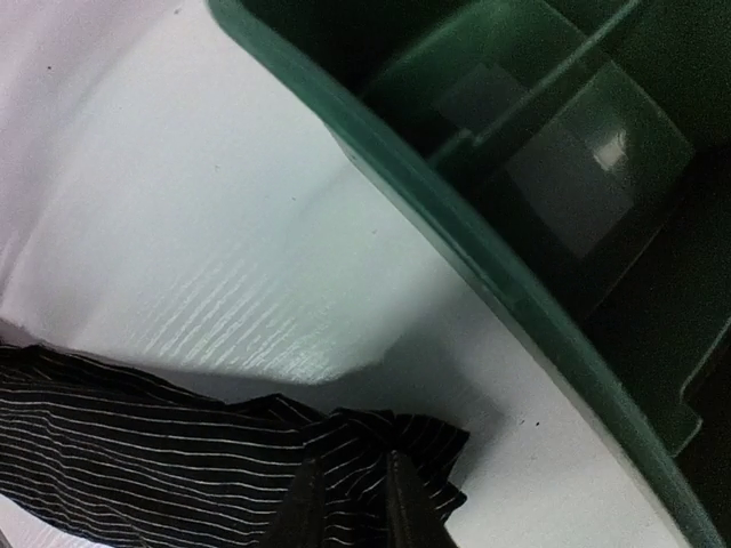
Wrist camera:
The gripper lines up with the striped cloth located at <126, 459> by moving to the left.
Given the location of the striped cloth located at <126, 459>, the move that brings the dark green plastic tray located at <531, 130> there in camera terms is 154 millimetres to the left, 125 millimetres down and 2 millimetres forward.
